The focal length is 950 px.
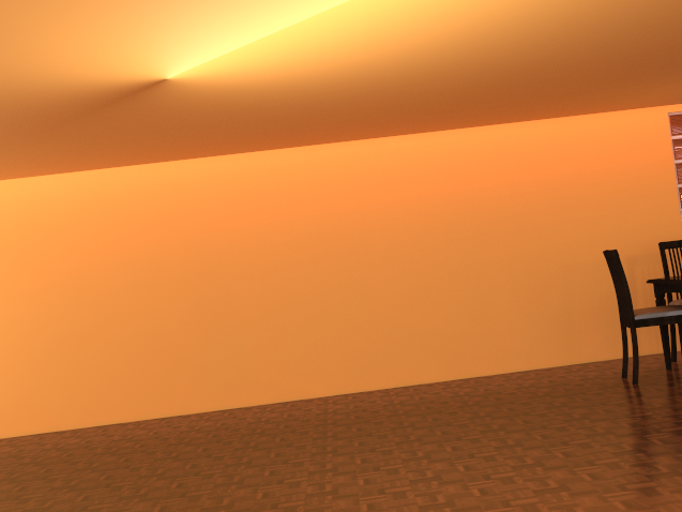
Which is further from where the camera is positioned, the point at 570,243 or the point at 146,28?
the point at 570,243

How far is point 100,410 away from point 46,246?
119cm

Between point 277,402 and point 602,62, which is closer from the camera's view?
point 602,62

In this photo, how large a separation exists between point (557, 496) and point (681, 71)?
269cm

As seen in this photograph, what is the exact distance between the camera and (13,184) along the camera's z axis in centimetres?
670

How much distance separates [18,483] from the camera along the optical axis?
194 inches

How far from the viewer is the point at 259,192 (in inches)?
264

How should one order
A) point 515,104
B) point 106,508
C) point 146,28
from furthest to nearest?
point 515,104 > point 106,508 > point 146,28

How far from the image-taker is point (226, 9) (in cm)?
290

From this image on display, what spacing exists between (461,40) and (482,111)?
2.02 m

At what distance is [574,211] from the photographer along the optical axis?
673 cm

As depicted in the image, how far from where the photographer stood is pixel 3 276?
6697mm

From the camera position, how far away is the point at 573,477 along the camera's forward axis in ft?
11.7

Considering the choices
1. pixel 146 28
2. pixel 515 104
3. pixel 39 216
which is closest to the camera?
pixel 146 28

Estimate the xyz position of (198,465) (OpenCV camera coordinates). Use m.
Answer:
(-0.70, 1.04, 4.78)

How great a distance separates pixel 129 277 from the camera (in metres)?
6.70

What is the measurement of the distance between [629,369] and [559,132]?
176 cm

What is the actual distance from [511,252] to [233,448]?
8.58 ft

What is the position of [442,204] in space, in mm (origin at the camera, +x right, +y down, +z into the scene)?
(725, -370, 6724)

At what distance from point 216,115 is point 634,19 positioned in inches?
82.1

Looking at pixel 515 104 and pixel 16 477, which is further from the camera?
pixel 515 104

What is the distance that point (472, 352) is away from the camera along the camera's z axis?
6.71 metres

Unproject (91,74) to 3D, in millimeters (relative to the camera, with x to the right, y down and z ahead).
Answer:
(-923, -674, 3569)
